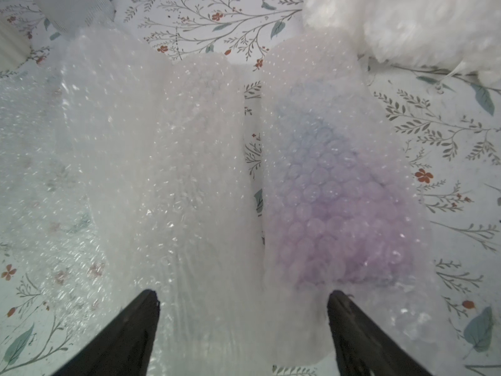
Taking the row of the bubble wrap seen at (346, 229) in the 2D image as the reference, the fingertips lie below it.
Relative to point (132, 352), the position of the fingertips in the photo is higher.
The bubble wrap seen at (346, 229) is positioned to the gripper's right.
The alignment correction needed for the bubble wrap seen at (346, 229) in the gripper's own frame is 5.0 cm right and 2.4 cm up.
